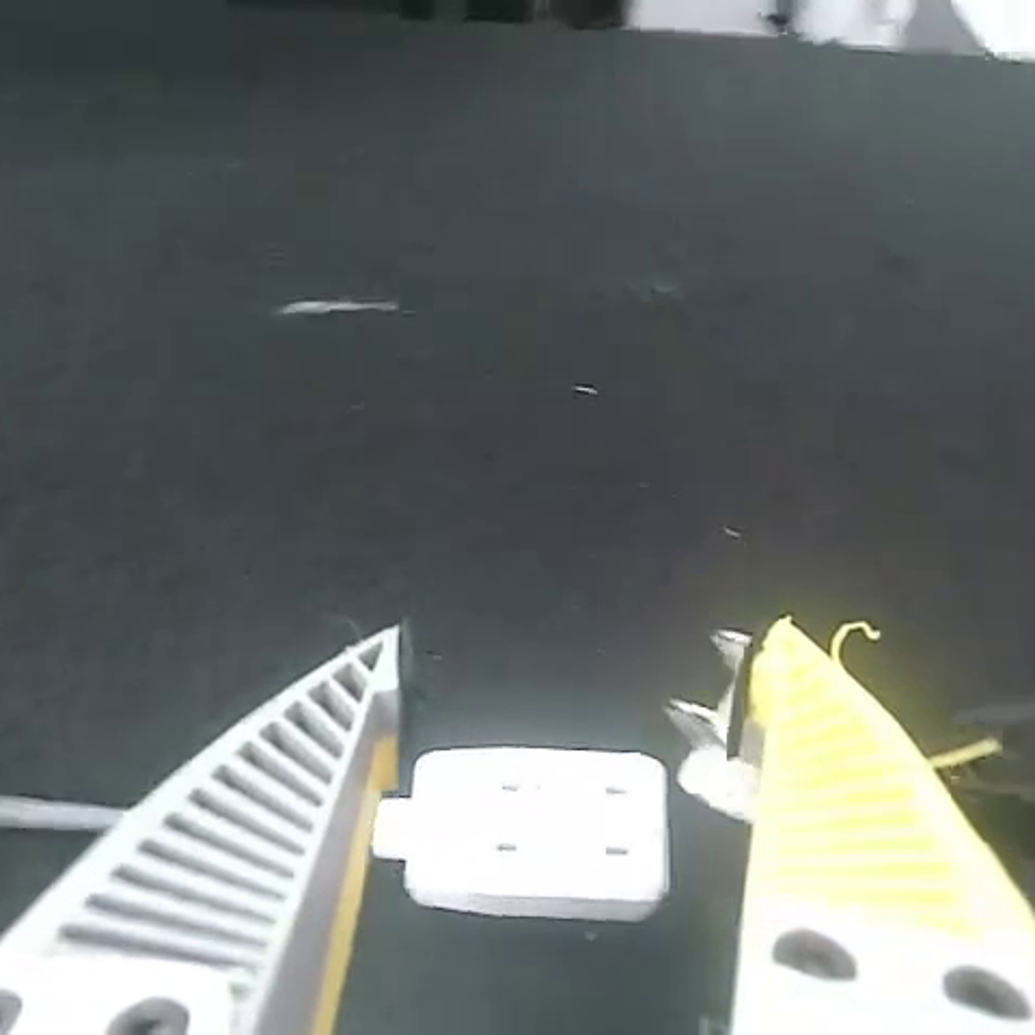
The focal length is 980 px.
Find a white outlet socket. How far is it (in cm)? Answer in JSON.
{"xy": [527, 824], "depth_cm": 19.3}
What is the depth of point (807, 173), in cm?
40.0
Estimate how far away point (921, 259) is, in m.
0.369
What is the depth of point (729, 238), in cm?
36.8
